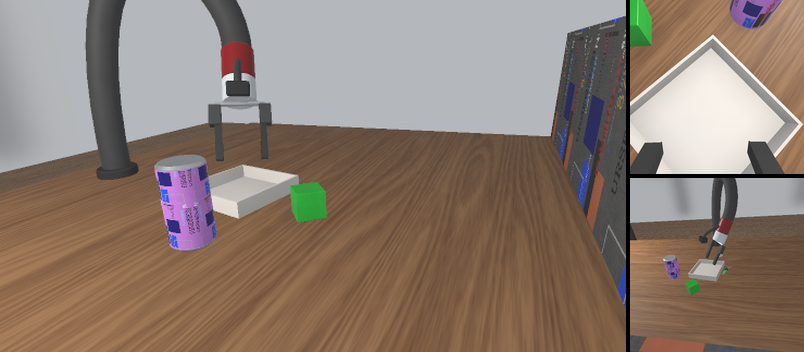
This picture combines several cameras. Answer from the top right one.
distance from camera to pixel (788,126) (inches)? Along the camera's viewing axis, pixel (788,126) is 7.0 in out.
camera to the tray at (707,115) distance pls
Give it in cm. The tray at (707,115) appears at a camera distance of 17.8 cm.
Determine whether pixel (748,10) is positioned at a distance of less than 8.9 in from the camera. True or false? True
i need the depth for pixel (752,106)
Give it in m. The camera is separated from pixel (752,106) by 0.189 m.
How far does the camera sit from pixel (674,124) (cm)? Along the camera's viewing axis, pixel (674,124) is 16.9 cm out.
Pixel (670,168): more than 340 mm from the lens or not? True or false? False
